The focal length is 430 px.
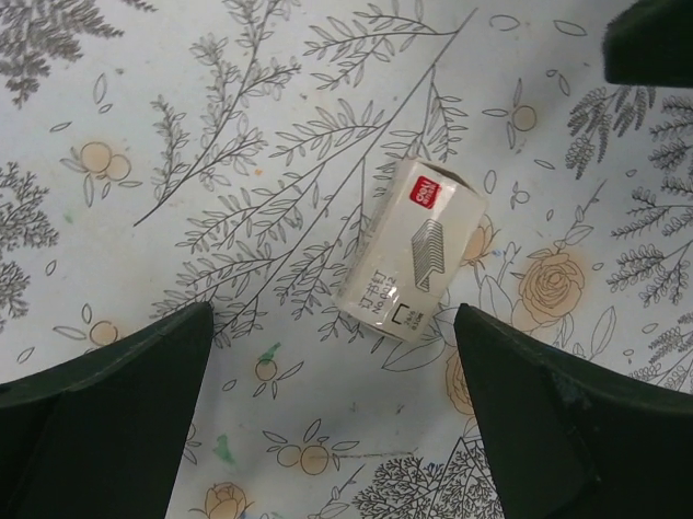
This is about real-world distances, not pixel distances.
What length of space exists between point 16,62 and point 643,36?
0.554ft

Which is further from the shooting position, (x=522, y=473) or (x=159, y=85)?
(x=159, y=85)

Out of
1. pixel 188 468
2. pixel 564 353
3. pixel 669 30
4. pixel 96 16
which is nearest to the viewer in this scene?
pixel 669 30

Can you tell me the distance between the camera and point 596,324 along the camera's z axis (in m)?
0.173

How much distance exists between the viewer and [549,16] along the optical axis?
15.2 centimetres

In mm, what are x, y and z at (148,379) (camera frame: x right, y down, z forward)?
(-46, 28, 97)

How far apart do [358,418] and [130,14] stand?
161 millimetres

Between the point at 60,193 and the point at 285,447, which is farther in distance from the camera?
the point at 285,447

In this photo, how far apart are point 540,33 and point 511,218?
6.6 centimetres

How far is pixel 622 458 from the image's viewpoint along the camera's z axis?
6.4 cm

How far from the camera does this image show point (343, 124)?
0.148 meters

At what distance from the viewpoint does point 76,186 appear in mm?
140

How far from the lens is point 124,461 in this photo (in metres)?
0.087

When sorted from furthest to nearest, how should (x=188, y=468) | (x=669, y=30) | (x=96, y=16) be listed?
1. (x=188, y=468)
2. (x=96, y=16)
3. (x=669, y=30)

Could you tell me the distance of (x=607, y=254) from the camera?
6.64 inches

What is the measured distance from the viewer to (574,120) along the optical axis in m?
0.159

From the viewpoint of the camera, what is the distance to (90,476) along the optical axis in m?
0.075

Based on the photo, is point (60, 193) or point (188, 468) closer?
point (60, 193)

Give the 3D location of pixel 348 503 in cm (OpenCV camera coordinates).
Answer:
(0.1, 9.8, 17.1)

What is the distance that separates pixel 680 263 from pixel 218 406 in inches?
7.50

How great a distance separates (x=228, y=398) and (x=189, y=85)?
11.0 centimetres

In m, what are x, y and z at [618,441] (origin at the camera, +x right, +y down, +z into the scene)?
(0.041, 0.027, 0.064)

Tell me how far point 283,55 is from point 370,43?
0.030 meters
